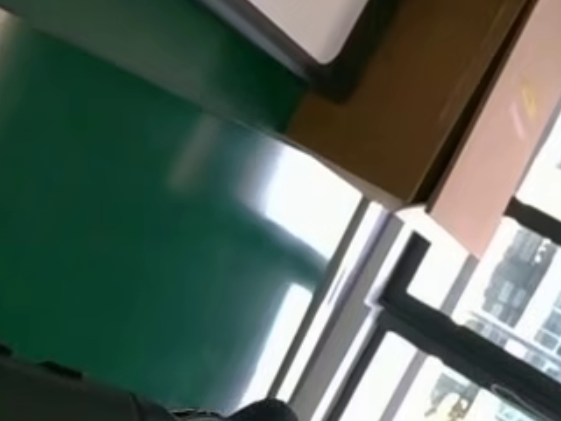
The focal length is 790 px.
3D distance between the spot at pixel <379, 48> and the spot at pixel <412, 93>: 42 millimetres
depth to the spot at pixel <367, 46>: 543 millimetres
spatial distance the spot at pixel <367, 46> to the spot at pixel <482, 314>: 1971 millimetres
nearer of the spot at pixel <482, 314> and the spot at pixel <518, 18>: the spot at pixel <518, 18>
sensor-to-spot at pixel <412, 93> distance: 539 millimetres
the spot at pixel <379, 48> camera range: 553 millimetres
